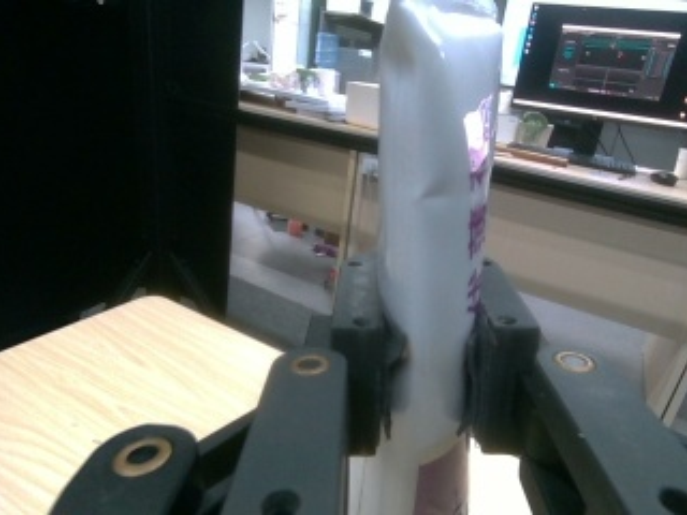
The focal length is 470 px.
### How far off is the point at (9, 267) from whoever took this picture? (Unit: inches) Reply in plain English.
The camera sees the point at (9, 267) at a depth of 46.4 inches.

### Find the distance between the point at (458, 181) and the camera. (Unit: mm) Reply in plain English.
The point at (458, 181) has a depth from the camera of 71 millimeters.

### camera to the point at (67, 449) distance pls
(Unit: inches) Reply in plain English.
Seen from the camera, the point at (67, 449) lies at a depth of 15.6 inches.

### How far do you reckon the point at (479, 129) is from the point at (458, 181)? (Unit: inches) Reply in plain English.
A straight line from the point at (479, 129) to the point at (458, 181) would be 0.3 inches long.

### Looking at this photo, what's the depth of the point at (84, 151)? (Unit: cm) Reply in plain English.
The depth of the point at (84, 151) is 125.8 centimeters.

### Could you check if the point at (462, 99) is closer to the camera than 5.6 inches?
yes

